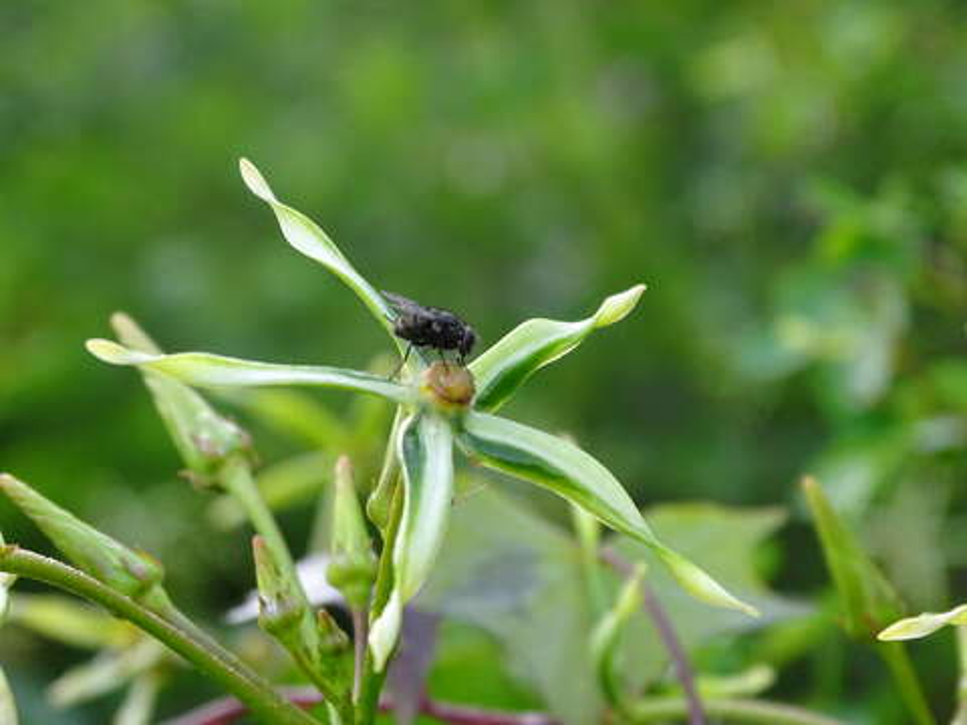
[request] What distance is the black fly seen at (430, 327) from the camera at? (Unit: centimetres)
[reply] Around 13.4 cm
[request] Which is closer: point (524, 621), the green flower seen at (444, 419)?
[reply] The green flower seen at (444, 419)
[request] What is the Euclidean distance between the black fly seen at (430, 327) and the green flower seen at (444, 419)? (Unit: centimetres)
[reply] Around 0.8 cm
